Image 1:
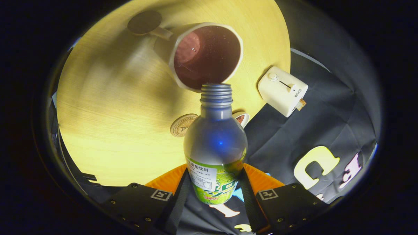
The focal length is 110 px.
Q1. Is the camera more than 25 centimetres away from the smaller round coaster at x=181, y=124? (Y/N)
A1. Y

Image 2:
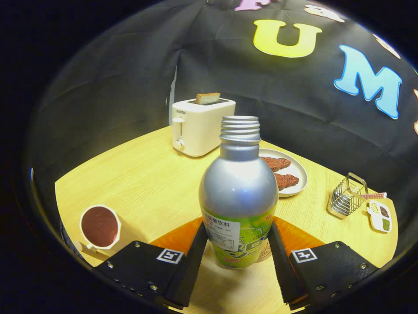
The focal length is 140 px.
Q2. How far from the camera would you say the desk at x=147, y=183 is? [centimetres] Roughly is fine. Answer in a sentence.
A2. The depth is 35 centimetres.

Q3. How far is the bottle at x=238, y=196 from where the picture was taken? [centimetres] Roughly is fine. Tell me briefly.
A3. 8 centimetres or so.

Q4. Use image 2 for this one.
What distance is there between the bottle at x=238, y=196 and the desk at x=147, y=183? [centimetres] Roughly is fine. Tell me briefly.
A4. Estimated: 33 centimetres.

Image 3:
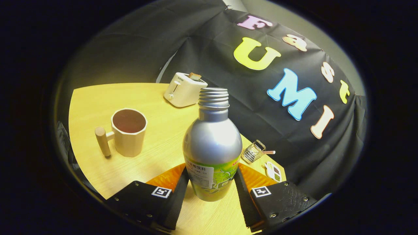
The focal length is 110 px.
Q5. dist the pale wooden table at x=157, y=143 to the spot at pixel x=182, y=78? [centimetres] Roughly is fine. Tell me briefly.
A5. Just about 35 centimetres.

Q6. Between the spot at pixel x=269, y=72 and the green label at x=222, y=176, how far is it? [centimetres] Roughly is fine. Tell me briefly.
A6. ~77 centimetres

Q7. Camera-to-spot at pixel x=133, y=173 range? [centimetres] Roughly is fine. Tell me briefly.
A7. 18 centimetres or so.

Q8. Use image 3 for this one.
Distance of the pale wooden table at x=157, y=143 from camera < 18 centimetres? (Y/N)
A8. N

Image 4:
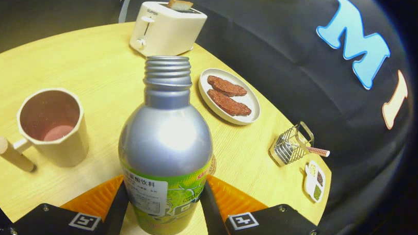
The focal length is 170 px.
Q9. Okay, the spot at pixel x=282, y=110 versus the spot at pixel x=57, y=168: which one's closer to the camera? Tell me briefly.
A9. Going with the spot at pixel x=57, y=168.

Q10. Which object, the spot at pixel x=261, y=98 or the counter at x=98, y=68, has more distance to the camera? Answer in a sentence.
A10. It would be the spot at pixel x=261, y=98.

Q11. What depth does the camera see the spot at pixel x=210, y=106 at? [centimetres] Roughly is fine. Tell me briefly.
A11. 40 centimetres, roughly.

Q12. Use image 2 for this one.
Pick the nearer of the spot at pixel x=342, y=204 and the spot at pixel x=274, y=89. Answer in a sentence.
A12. That's the spot at pixel x=342, y=204.

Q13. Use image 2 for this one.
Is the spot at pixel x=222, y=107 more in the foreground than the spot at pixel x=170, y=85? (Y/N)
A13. Y

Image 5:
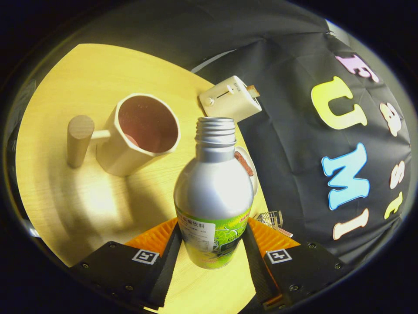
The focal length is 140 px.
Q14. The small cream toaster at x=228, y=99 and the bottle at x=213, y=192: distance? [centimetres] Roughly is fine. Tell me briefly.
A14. About 41 centimetres, straight-line.

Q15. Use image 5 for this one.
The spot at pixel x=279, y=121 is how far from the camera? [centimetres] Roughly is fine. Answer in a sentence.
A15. I'd say 64 centimetres.

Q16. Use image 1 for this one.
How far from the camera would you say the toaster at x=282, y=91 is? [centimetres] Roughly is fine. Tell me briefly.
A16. Somewhere near 31 centimetres.

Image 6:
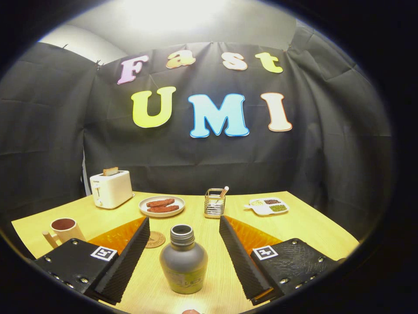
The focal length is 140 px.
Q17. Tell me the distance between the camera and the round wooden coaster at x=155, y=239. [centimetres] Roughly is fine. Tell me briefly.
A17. Estimated at 32 centimetres.

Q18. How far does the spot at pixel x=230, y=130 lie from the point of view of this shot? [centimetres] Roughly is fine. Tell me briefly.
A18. 78 centimetres, roughly.

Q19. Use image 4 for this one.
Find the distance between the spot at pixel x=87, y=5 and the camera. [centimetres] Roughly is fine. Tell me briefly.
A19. Somewhere near 50 centimetres.

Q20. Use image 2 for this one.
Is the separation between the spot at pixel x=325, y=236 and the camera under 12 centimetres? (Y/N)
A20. N

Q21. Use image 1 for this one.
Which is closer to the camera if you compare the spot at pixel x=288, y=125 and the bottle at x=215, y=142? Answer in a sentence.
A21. The bottle at x=215, y=142 is nearer the lens.

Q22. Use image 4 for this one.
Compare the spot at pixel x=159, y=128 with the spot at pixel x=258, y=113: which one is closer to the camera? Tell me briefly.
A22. Should be the spot at pixel x=159, y=128.

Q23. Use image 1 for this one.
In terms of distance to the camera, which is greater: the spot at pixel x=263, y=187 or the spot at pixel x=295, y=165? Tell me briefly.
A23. the spot at pixel x=295, y=165

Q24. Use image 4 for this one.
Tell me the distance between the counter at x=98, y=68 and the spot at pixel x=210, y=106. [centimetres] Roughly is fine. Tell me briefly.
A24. roughly 30 centimetres

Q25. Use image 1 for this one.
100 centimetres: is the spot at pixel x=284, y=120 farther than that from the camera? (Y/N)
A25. N

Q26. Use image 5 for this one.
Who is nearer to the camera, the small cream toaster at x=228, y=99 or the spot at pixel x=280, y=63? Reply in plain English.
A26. The small cream toaster at x=228, y=99, by the look of it.

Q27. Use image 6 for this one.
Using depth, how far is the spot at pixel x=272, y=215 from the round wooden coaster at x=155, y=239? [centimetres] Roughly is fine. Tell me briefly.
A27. Just about 42 centimetres.

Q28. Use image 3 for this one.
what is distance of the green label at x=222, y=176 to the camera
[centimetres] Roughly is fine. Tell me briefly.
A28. Roughly 10 centimetres.

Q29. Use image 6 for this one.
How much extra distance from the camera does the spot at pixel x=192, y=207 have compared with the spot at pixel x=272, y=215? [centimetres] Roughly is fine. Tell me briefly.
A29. 9 centimetres farther.

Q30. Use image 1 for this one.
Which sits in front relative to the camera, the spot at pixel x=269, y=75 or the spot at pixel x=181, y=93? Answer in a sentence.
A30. The spot at pixel x=181, y=93 is in front.

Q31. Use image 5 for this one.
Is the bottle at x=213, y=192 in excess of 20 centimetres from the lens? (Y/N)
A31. N

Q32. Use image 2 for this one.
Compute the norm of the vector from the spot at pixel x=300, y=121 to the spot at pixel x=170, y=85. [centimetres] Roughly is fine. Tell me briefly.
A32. ~86 centimetres

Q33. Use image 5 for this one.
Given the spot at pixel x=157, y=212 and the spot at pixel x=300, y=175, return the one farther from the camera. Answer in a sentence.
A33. The spot at pixel x=300, y=175, it's more distant.

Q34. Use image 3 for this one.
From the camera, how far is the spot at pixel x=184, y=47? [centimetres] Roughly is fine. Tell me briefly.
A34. 77 centimetres, roughly.

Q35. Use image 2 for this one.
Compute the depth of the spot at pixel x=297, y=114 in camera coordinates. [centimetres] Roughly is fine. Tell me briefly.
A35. Around 46 centimetres.

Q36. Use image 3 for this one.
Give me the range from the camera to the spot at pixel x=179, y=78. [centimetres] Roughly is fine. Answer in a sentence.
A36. I'd say 46 centimetres.

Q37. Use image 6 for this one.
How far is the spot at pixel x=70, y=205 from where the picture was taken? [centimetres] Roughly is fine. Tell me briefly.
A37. Somewhere near 42 centimetres.

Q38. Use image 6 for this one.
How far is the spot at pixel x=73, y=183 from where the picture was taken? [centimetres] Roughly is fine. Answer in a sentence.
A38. The spot at pixel x=73, y=183 sits about 73 centimetres away.

